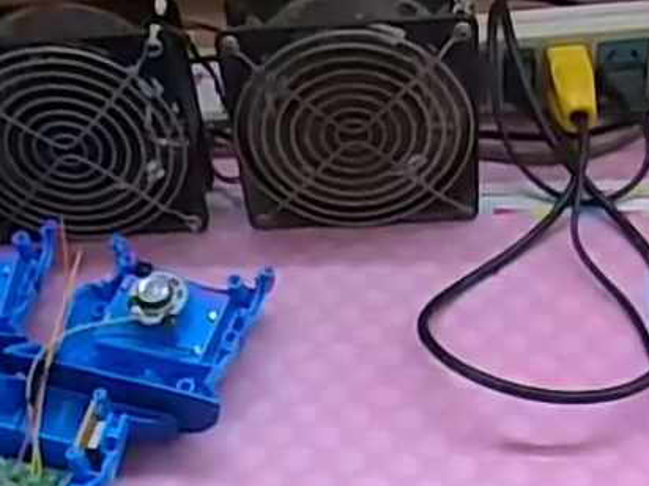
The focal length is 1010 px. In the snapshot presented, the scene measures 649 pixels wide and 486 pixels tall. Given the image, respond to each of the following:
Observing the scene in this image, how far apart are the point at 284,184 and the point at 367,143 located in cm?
4.9

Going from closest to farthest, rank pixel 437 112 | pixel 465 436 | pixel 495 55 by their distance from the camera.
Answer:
1. pixel 465 436
2. pixel 437 112
3. pixel 495 55

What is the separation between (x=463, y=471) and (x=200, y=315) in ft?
0.432

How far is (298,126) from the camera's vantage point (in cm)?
48.4

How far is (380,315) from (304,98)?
0.108m

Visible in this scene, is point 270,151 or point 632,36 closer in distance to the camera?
point 270,151

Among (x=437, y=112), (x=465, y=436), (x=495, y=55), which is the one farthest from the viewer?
(x=495, y=55)

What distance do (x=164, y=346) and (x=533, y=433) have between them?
0.160 metres

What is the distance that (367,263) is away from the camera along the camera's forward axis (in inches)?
20.04

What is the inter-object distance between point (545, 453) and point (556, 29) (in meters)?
0.254

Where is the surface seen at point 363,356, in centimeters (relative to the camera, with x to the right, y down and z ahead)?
(1.7, 5.1, 45.6)

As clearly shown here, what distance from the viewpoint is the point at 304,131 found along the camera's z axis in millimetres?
486

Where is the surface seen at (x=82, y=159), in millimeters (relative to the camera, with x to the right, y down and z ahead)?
(-119, -41, 501)

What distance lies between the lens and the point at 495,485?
0.403 m

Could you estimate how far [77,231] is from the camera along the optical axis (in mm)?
520

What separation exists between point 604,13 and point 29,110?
31.4 centimetres

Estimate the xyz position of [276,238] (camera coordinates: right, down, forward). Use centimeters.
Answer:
(-2.5, -0.3, 53.3)

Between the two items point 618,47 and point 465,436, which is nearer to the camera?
point 465,436

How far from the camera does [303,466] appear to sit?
41.8 centimetres

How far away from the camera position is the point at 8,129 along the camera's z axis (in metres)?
0.492

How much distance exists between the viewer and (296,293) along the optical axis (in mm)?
495

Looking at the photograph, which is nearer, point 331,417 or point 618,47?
point 331,417

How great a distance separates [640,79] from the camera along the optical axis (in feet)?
1.828
